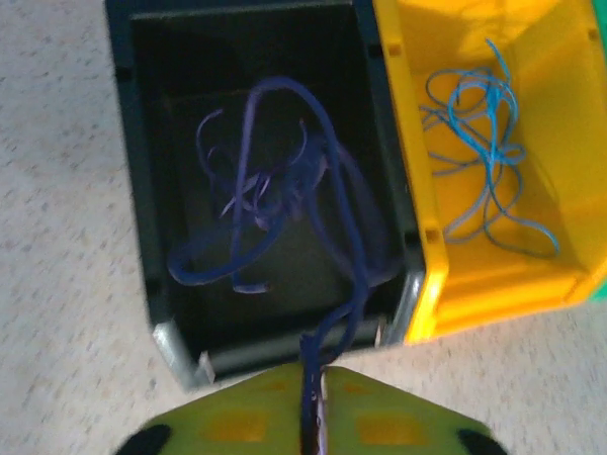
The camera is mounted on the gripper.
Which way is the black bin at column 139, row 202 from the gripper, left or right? left
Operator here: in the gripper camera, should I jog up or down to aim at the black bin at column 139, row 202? up
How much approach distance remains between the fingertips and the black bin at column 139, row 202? 0.081 m
